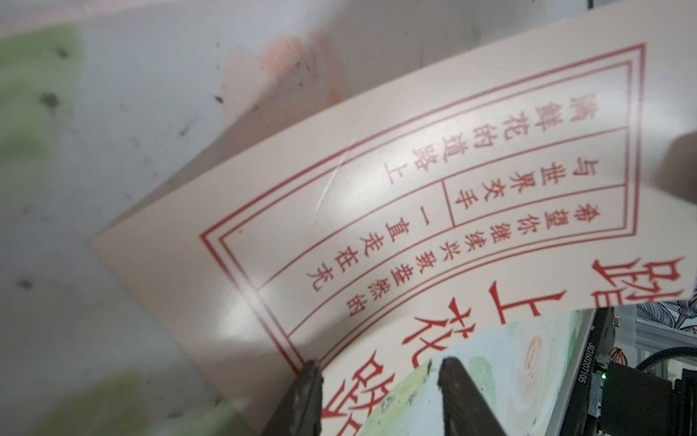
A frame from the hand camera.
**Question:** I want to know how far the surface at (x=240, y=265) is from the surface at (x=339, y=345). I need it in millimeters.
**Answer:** 42 mm

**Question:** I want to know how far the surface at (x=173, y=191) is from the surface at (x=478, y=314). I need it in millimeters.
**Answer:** 101 mm

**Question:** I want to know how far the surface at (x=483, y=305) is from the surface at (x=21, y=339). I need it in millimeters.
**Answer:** 114 mm

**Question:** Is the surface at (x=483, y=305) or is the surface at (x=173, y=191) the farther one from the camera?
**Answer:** The surface at (x=483, y=305)

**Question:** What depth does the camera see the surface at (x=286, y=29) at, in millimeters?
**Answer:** 82 mm

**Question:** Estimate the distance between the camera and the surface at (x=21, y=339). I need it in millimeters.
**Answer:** 63 mm

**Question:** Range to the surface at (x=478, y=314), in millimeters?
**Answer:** 119 mm

